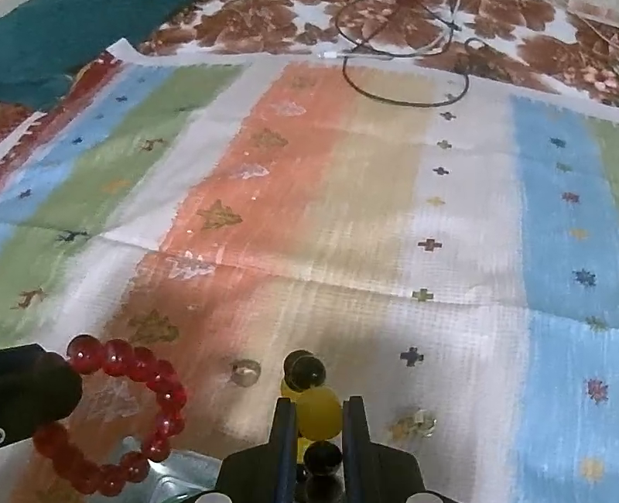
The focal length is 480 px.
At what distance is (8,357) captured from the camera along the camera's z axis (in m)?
0.126

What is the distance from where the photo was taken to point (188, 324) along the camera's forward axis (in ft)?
1.141

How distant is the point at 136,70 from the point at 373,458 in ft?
2.557

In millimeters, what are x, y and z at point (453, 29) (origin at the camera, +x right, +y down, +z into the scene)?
(243, -392, 739)

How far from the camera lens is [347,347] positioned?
33.1cm

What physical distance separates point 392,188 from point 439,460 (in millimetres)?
268

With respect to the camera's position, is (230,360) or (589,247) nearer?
(230,360)

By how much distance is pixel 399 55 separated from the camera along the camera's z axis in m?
0.688

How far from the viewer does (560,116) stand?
1.857 ft

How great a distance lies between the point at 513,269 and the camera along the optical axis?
0.373 m

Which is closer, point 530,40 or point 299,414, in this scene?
point 299,414

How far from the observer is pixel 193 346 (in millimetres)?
334

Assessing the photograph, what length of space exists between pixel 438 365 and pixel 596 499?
5.73 inches

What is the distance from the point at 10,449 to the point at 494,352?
353 mm

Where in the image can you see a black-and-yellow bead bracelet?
[317,414]

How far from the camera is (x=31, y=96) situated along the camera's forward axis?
2.198ft

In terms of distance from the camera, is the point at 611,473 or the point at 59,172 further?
the point at 59,172

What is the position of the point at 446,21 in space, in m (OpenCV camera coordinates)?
(0.237, -0.415, 0.755)
